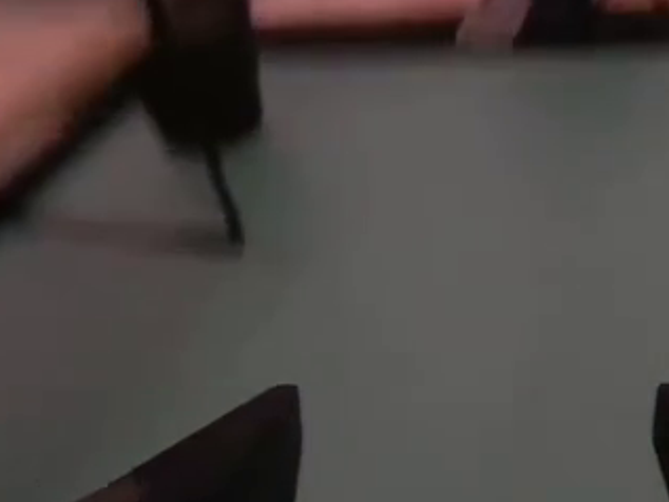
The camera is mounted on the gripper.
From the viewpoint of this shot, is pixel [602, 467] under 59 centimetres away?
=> Yes.
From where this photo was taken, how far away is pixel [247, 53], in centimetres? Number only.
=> 50.4
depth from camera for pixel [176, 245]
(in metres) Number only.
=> 0.453
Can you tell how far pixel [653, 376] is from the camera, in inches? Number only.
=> 11.2
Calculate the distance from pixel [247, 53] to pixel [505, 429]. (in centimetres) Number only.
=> 33.5
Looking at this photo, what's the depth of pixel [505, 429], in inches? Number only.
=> 11.2
